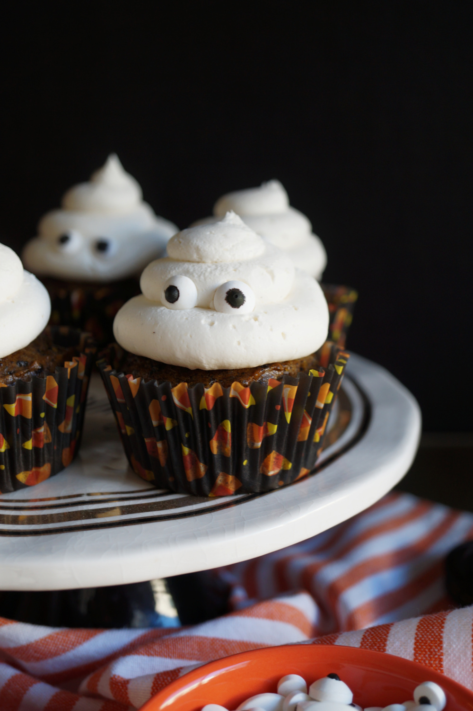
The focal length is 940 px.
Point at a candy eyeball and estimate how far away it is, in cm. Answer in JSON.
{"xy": [331, 689], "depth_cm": 21.3}
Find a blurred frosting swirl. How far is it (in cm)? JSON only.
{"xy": [99, 231], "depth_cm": 36.3}
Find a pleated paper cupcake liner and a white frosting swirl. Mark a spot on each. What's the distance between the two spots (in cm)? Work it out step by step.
Pleated paper cupcake liner: pixel (225, 427), depth ≈ 26.7 cm
White frosting swirl: pixel (231, 330), depth ≈ 26.3 cm
Gap in the image plane ≈ 2.8 cm
Depth gap = 26.7 - 26.3 = 0.4 cm
Straight-line distance = √(gap in the image plane² + depth gap²) = √(2.8² + 0.4²) = 2.8 cm
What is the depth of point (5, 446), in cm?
27.2
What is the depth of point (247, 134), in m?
0.485
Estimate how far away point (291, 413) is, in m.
0.273
